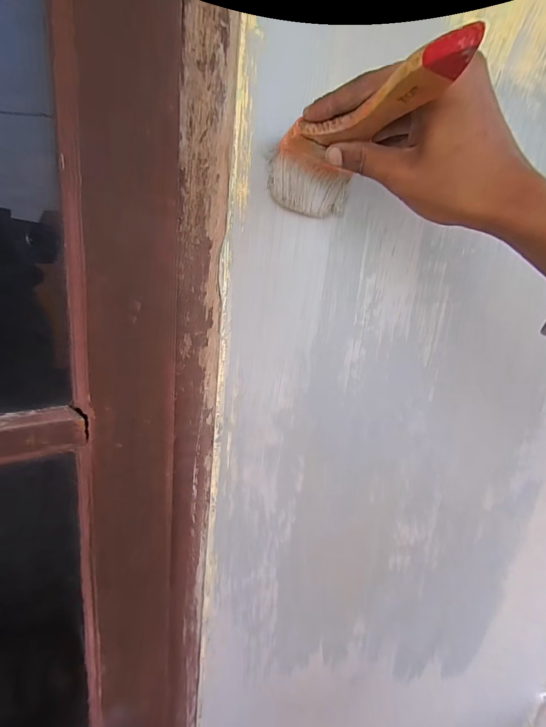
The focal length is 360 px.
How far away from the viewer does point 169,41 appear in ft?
0.727

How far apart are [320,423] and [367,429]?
2.22 inches

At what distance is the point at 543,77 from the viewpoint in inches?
12.91

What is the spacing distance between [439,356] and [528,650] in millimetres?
595

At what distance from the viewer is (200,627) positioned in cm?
38.8

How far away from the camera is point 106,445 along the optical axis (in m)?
0.261

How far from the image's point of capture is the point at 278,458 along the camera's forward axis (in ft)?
1.231

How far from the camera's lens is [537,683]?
24.52 inches

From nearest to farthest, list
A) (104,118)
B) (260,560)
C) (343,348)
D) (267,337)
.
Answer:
(104,118), (267,337), (343,348), (260,560)

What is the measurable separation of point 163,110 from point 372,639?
65.0cm

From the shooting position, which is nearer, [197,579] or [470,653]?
[197,579]

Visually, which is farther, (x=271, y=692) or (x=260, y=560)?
(x=271, y=692)

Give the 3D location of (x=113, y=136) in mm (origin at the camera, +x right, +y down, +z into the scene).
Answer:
(-96, -137, 215)

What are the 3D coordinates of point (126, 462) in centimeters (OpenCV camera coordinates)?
(-11.3, 7.6, 27.6)

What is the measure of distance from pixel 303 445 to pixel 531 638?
22.59 inches

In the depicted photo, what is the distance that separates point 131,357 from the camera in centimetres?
25.7

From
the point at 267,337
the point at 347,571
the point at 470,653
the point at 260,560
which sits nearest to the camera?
the point at 267,337

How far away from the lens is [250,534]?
1.262ft

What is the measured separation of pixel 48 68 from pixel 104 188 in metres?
0.066

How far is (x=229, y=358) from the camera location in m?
0.315

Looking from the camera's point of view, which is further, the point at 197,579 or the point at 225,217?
the point at 197,579

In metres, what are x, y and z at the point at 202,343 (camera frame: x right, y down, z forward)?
(-0.059, -0.017, 0.299)

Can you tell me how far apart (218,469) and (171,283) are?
0.590ft
